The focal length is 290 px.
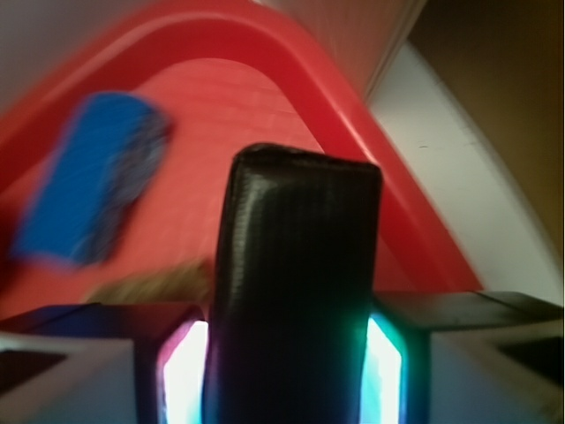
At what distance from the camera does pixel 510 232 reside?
0.118 meters

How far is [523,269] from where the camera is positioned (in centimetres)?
11.7

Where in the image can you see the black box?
(295, 282)

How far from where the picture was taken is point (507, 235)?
0.388 feet

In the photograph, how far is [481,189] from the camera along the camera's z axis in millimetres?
120

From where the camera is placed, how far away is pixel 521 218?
0.389 feet
